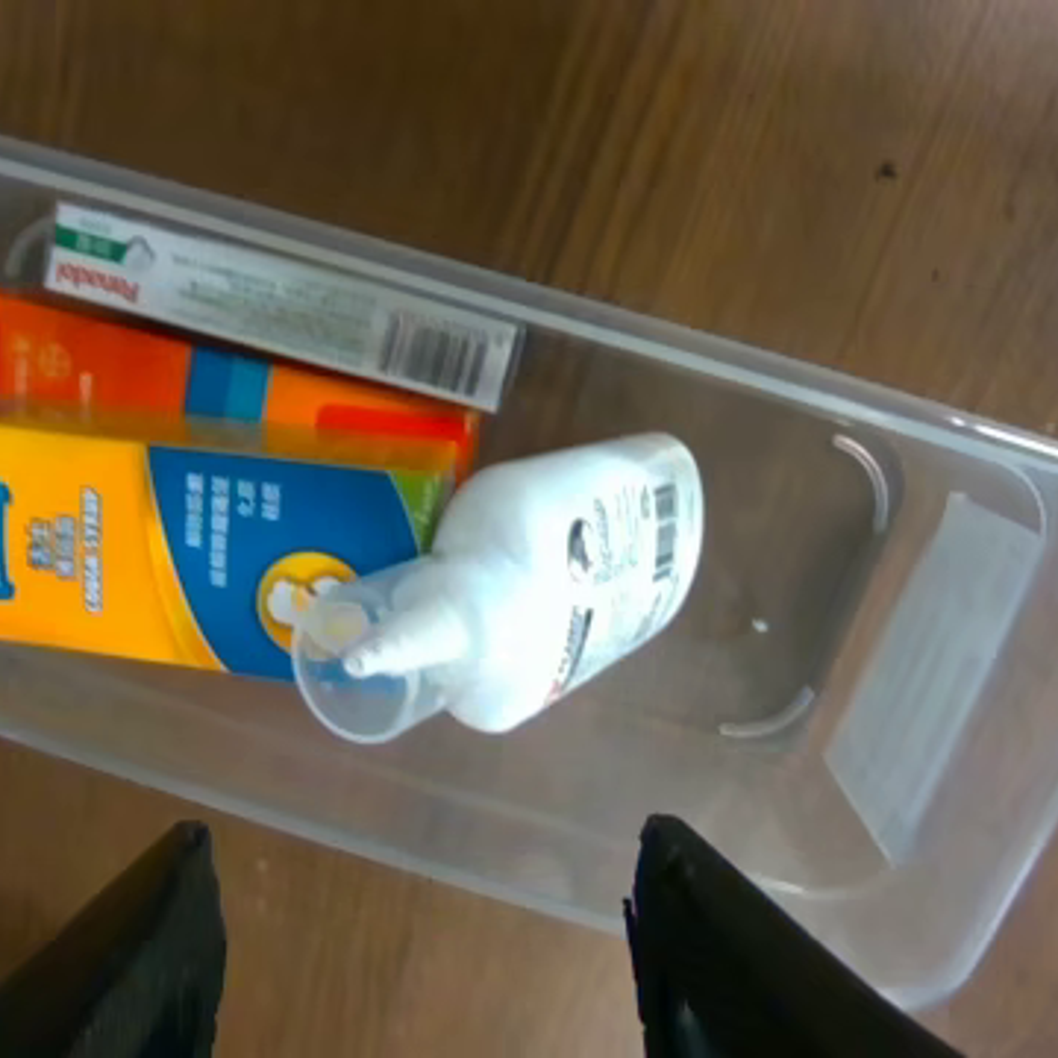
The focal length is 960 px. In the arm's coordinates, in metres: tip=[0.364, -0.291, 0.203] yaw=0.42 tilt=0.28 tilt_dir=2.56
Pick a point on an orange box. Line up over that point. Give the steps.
Orange box: pixel (51, 354)
Where the gripper would land: (510, 580)
Offset right in the image ~ -0.130 m
Offset up in the image ~ 0.043 m
Image right, in the arm's axes = (cos(yaw), sin(yaw)) = (cos(0.42), sin(0.42)) = (0.913, 0.408)
Image up, in the arm's axes = (-sin(yaw), cos(yaw)) = (-0.408, 0.913)
Move = offset right * image right + offset up * image up = -0.130 * (0.913, 0.408) + 0.043 * (-0.408, 0.913) = (-0.136, -0.014) m
New position = tip + move = (0.364, -0.291) + (-0.136, -0.014) = (0.228, -0.305) m
Length of the move = sqrt((-0.136)**2 + (-0.014)**2) = 0.137 m
Lined up already (within 0.02 m)? 0.137 >= 0.02, so no
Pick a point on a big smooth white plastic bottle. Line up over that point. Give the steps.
Big smooth white plastic bottle: pixel (468, 633)
Where the gripper would land: (510, 580)
Offset right in the image ~ -0.008 m
Offset up in the image ~ -0.011 m
Image right, in the arm's axes = (cos(yaw), sin(yaw)) = (cos(0.42), sin(0.42)) = (0.913, 0.408)
Image up, in the arm's axes = (-sin(yaw), cos(yaw)) = (-0.408, 0.913)
Move = offset right * image right + offset up * image up = -0.008 * (0.913, 0.408) + (-0.011) * (-0.408, 0.913) = (-0.003, -0.013) m
New position = tip + move = (0.364, -0.291) + (-0.003, -0.013) = (0.361, -0.304) m
Length of the move = sqrt((-0.003)**2 + (-0.013)**2) = 0.013 m
Lined up already (within 0.02 m)? 0.013 < 0.02, so yes
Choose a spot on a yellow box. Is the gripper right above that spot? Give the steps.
Yellow box: pixel (121, 533)
Where the gripper would land: (510, 580)
Offset right in the image ~ -0.095 m
Offset up in the image ~ 0.002 m
Image right, in the arm's axes = (cos(yaw), sin(yaw)) = (cos(0.42), sin(0.42)) = (0.913, 0.408)
Image up, in the arm's axes = (-sin(yaw), cos(yaw)) = (-0.408, 0.913)
Move = offset right * image right + offset up * image up = -0.095 * (0.913, 0.408) + 0.002 * (-0.408, 0.913) = (-0.088, -0.037) m
New position = tip + move = (0.364, -0.291) + (-0.088, -0.037) = (0.276, -0.328) m
Length of the move = sqrt((-0.088)**2 + (-0.037)**2) = 0.095 m
Lined up (within 0.02 m)? 0.095 >= 0.02, so no
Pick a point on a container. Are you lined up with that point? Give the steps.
Container: pixel (859, 715)
Where the gripper would land: (510, 580)
Offset right in the image ~ 0.099 m
Offset up in the image ~ -0.060 m
Image right, in the arm's axes = (cos(yaw), sin(yaw)) = (cos(0.42), sin(0.42)) = (0.913, 0.408)
Image up, in the arm's axes = (-sin(yaw), cos(yaw)) = (-0.408, 0.913)
Move = offset right * image right + offset up * image up = 0.099 * (0.913, 0.408) + (-0.060) * (-0.408, 0.913) = (0.115, -0.014) m
New position = tip + move = (0.364, -0.291) + (0.115, -0.014) = (0.479, -0.305) m
Length of the move = sqrt(0.115**2 + (-0.014)**2) = 0.116 m
Lined up (within 0.02 m)? 0.116 >= 0.02, so no
